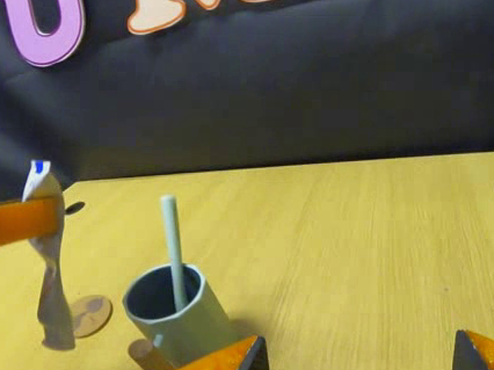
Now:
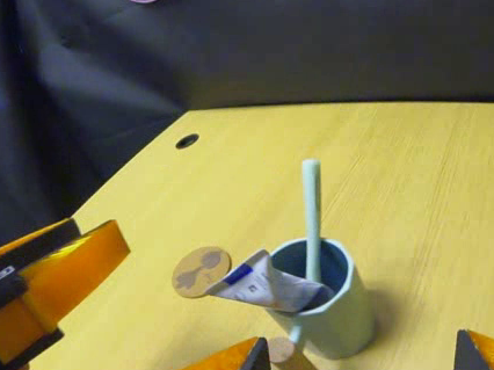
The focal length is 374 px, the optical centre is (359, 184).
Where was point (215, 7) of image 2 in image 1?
[102, 75]
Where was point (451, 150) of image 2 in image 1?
[309, 202]
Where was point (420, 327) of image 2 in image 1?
[281, 352]
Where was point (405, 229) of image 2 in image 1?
[265, 271]
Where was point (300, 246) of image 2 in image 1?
[164, 272]
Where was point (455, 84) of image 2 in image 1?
[313, 143]
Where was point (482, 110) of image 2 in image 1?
[340, 166]
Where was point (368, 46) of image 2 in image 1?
[233, 113]
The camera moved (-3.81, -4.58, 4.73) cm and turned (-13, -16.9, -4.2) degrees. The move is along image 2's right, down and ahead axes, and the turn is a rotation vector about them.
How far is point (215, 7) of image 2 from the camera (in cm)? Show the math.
In image 1: (102, 75)
Lens distortion: too large to triangulate
Depth by eye ≈ 58.2 cm
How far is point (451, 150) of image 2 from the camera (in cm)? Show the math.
In image 1: (309, 202)
Lens distortion: too large to triangulate
Depth by eye ≈ 53.9 cm
